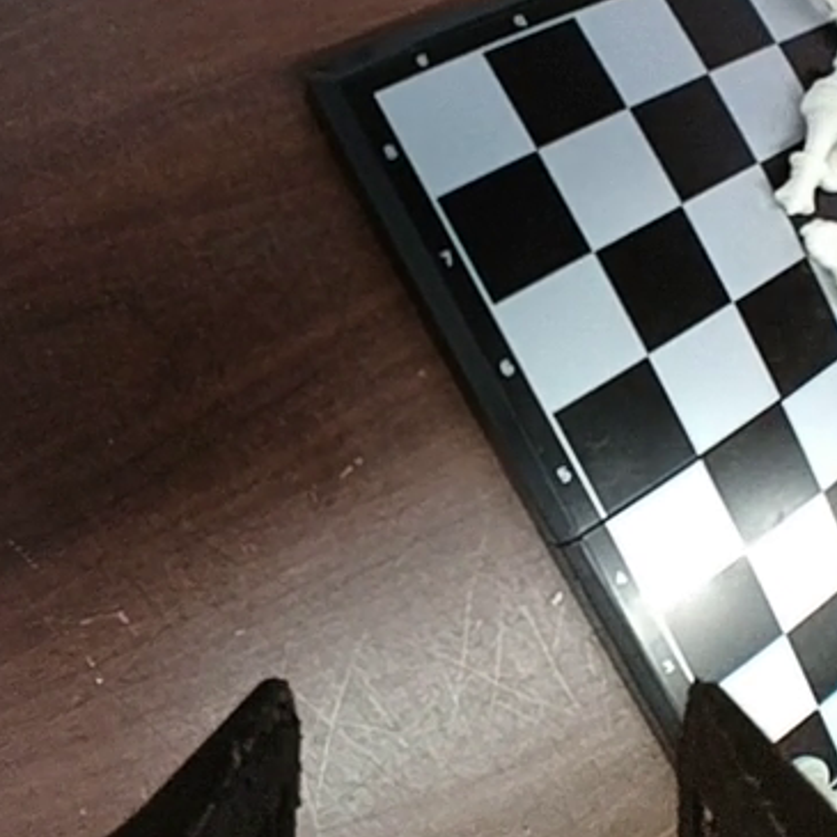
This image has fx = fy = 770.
Input: Tell me the sideways distance I'd have to cover to line up with the board at (780, 485). Report lengths in inches. Tell me briefly.
Output: My estimate is 3.3 inches to the right.
Input: Approach-axis distance from fingertips to the board at (780, 485), please. Report lengths in inches. Tell me briefly.
Output: Roughly 4.4 inches.
